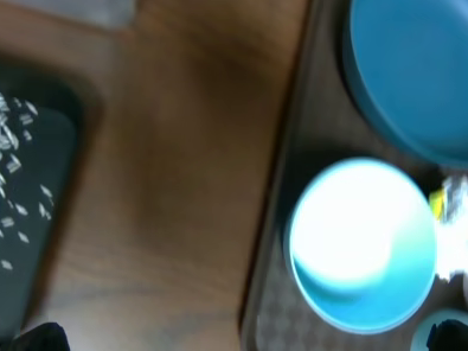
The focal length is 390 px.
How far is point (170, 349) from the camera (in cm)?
27.7
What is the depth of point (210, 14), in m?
0.308
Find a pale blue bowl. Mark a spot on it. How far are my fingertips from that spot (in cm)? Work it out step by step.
Where the fingertips would meet: at (247, 343), depth ≈ 9.5 cm
Pale blue bowl: at (367, 306), depth ≈ 29.6 cm
Forward = object depth − fingertip depth = 29.6 − 9.5 = 20.1 cm
Right of the fingertips ≈ 9.1 cm
Down from the fingertips ≈ 4.3 cm
Straight-line distance = √(forward² + right² + down²) = √(20.1² + 9.1² + 4.3²) = 22.5 cm
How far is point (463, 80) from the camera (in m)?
0.360
